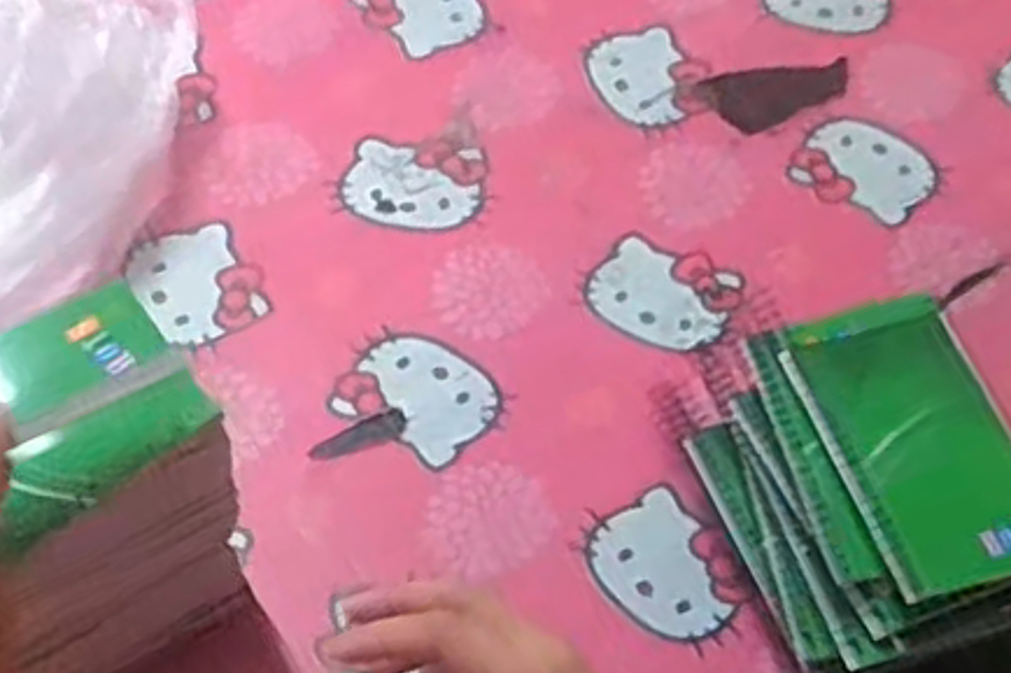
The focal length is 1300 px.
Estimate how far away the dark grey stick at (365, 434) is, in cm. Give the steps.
Endpoints: (311, 449), (407, 425)
Physical span: about 5.1 cm
Span in the image = sqrt((407 - 311)^2 + (449 - 425)^2) = 99 px
Distance = focal length * physical span / span in the image = 1300 * 5.1 / 99 = 67.0 cm
